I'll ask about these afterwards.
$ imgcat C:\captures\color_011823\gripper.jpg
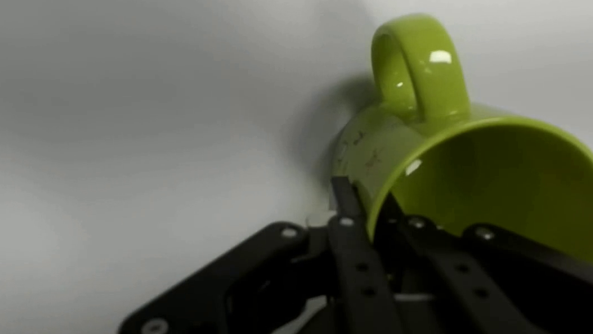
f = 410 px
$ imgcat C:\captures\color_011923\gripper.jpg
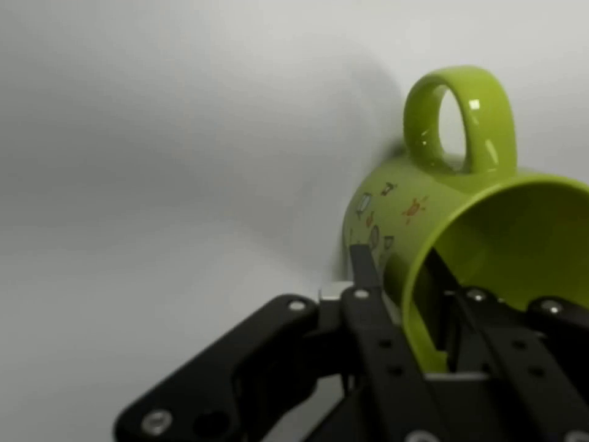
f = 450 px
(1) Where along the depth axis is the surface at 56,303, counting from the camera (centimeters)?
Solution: 22.3cm
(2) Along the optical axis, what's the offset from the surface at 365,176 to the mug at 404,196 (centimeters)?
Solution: -4.9cm
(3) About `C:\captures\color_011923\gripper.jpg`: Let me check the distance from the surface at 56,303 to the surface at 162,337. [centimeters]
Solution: 5.3cm
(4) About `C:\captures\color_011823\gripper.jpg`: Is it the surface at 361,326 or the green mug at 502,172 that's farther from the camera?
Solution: the green mug at 502,172
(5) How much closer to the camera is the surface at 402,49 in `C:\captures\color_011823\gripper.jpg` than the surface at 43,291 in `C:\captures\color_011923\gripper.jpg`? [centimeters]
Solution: 7.3cm
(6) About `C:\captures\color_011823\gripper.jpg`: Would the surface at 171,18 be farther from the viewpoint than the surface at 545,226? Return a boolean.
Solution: true
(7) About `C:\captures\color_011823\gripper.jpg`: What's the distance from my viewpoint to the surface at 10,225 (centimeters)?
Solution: 23.2cm
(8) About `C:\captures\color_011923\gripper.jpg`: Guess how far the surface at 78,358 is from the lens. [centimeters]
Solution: 23.2cm
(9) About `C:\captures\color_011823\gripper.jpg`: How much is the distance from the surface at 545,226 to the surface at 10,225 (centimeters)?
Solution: 27.2cm
